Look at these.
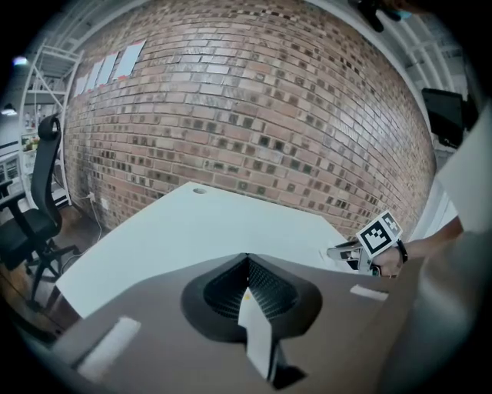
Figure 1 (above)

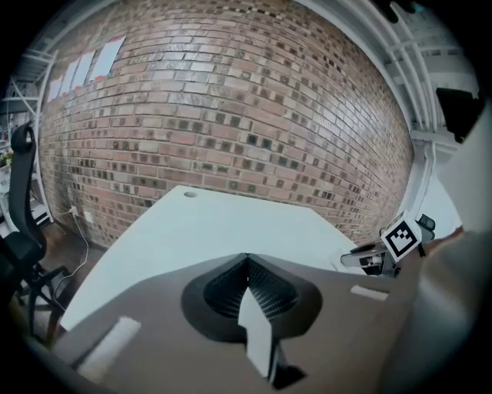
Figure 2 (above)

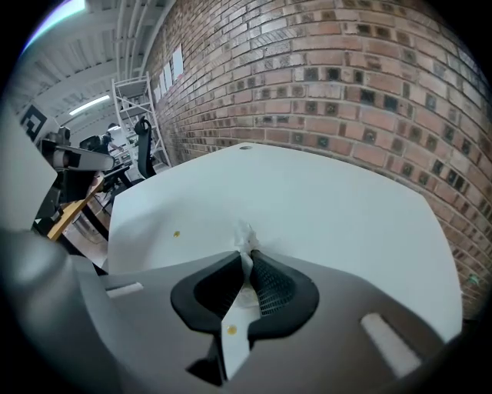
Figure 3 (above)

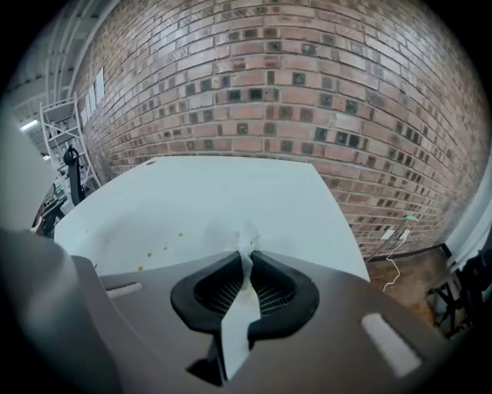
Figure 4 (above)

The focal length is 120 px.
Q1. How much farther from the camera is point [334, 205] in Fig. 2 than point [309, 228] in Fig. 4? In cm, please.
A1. 61.0 cm

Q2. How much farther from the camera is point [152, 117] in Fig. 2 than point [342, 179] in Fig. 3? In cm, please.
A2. 16.4 cm

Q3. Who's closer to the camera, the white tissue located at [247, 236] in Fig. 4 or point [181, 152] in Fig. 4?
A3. the white tissue located at [247, 236] in Fig. 4

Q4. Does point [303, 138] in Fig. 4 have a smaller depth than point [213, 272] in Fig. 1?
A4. no

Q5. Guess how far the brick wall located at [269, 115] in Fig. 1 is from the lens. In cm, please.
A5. around 47.2 cm

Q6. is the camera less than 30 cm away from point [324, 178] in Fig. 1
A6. no

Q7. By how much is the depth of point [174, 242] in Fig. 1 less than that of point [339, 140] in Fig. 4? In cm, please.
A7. 11.7 cm

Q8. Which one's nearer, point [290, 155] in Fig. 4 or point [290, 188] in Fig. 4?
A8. point [290, 188] in Fig. 4

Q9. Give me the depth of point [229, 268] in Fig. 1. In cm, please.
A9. around 7.9 cm

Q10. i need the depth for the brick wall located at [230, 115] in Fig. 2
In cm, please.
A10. around 46.6 cm

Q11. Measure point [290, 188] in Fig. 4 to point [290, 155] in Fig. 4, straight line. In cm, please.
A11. around 22.1 cm

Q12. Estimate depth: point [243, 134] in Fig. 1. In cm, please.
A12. around 50.5 cm

